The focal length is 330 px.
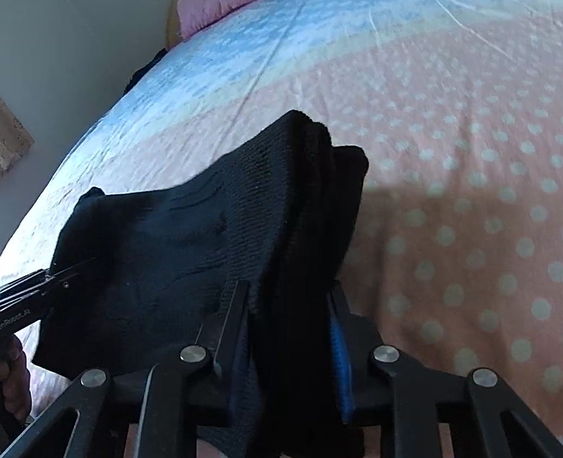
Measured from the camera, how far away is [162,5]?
1.610 meters

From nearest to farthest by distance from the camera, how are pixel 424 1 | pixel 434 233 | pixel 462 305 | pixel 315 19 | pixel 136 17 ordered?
pixel 462 305 < pixel 434 233 < pixel 424 1 < pixel 315 19 < pixel 136 17

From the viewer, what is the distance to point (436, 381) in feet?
0.220

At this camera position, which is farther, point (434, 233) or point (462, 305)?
point (434, 233)

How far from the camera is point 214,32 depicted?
1043mm

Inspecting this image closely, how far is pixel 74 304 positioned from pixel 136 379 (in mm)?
172

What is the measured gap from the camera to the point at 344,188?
0.429ft

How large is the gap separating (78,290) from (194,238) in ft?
0.376

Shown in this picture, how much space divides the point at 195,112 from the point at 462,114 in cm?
38.8

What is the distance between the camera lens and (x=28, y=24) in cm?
125.9

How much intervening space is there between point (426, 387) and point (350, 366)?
19 mm

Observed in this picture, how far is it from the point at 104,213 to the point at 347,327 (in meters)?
0.202

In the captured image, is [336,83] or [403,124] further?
[336,83]

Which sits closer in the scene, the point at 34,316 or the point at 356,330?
the point at 356,330

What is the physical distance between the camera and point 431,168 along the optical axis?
16.9cm

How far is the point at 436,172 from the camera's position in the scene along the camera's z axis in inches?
6.49

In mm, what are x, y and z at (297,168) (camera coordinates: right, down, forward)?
(6, -23, 125)

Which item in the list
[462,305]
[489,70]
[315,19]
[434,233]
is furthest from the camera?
[315,19]

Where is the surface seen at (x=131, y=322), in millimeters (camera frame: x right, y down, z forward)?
(-88, 56, 175)

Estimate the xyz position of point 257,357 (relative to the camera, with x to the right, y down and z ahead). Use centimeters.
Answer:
(-0.7, 4.0, 9.7)

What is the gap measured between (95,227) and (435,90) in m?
0.276

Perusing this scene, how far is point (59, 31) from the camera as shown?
4.857 ft

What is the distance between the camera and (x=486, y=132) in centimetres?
16.4
